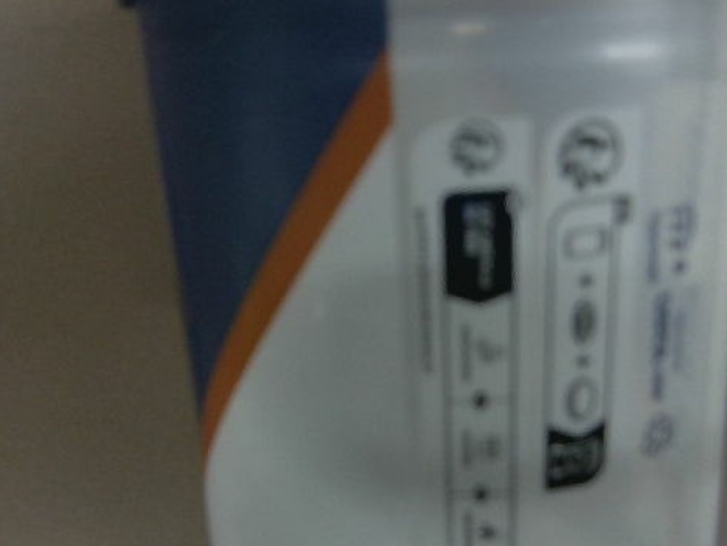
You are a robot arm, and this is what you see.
Give me the range from the camera to the spot at pixel (521, 409). No need to be exact.
Answer: 8 cm.
Please compare the spot at pixel (138, 171) and the spot at pixel (411, 512) and say which is nearer to the camera.
Answer: The spot at pixel (411, 512).
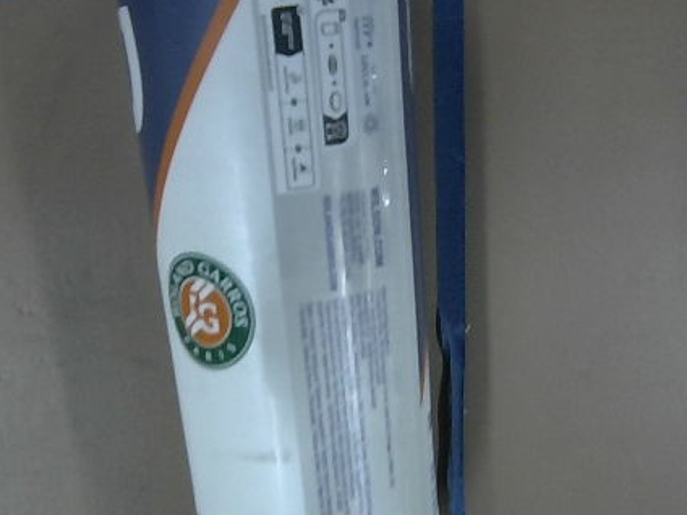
Give me the range from the camera to the spot at pixel (396, 180). No need to be exact.
Answer: 19 cm.
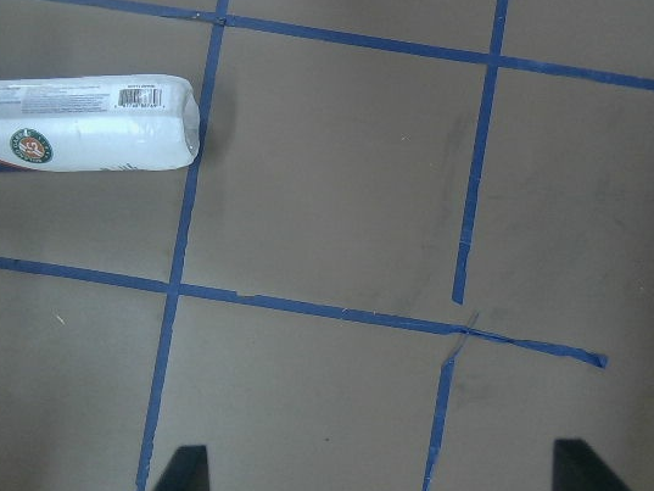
Give me the range from the camera to the spot at pixel (637, 32). No need to be exact.
Answer: 50 cm.
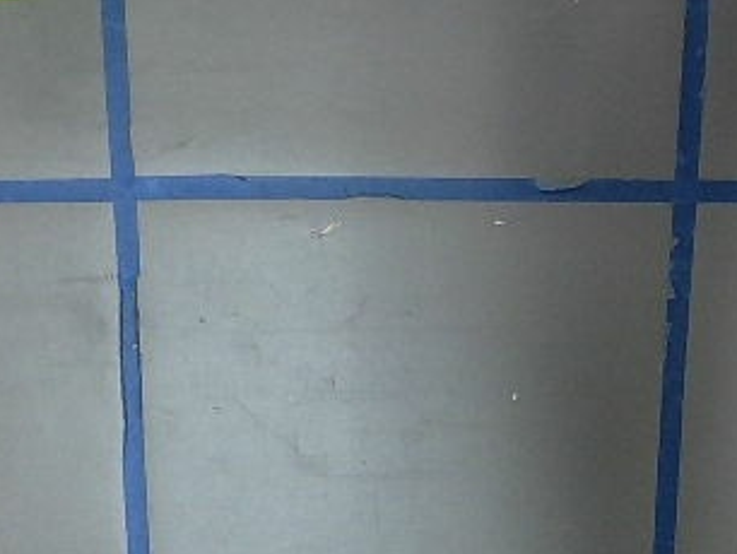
Give me the range from the camera to the spot at pixel (307, 184). No need to be exact.
Answer: 49 cm.
